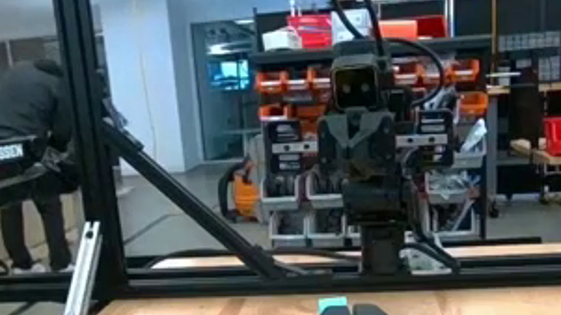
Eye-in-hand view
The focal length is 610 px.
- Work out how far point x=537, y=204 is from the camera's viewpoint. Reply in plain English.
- Point x=537, y=204 is at a depth of 360.8 cm.
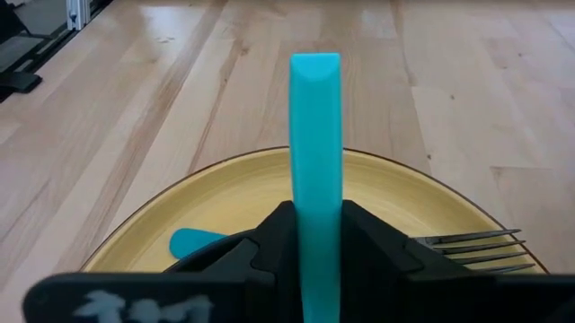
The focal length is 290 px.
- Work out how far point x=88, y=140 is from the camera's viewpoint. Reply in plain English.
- Point x=88, y=140 is at a depth of 25.7 cm.
